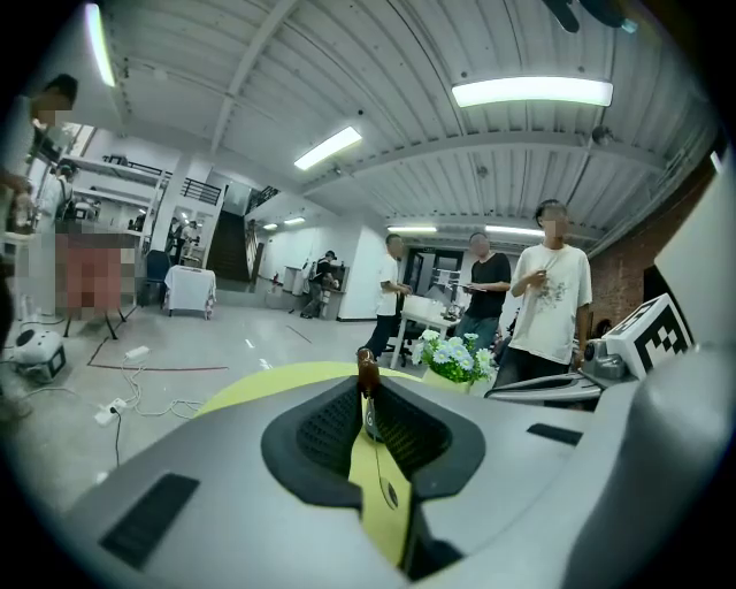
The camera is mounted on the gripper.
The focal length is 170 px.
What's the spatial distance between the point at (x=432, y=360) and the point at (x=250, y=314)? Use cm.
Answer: Roughly 355 centimetres.
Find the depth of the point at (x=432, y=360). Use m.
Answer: Roughly 0.40 metres from the viewpoint.
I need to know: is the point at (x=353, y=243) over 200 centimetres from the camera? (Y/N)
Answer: Y
